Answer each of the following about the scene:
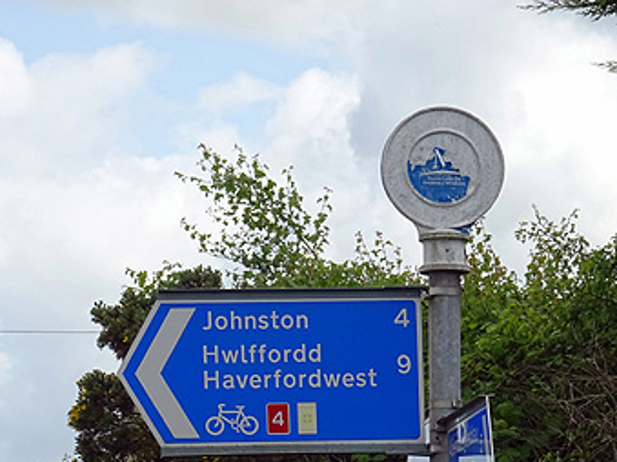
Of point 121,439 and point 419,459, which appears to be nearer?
point 419,459

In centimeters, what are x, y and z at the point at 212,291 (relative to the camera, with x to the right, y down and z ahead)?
(-25, 16, 441)

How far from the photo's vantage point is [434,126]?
4695mm

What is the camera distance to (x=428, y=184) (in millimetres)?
4611

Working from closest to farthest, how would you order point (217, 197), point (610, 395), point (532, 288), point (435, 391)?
point (435, 391), point (610, 395), point (532, 288), point (217, 197)

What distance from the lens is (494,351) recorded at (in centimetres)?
1506

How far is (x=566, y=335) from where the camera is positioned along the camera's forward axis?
46.5ft

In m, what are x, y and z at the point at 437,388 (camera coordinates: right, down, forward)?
(0.33, 0.41, 4.32)

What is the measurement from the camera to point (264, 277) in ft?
66.6

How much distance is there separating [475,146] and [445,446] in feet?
2.90

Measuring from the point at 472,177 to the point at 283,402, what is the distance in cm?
84

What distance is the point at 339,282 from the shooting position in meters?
19.4

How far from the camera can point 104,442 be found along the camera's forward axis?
19.6m

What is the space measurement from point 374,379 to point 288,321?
274mm

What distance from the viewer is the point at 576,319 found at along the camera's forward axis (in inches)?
557

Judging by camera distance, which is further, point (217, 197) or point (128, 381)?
point (217, 197)

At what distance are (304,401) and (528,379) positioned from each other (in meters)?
10.3

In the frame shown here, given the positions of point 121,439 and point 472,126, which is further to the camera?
point 121,439

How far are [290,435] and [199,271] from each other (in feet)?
51.7

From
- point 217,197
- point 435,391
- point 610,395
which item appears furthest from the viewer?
point 217,197

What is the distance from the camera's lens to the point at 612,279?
1351 cm

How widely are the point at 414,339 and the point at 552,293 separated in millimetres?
11519

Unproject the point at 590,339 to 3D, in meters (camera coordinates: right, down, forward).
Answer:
(2.34, 0.90, 13.93)
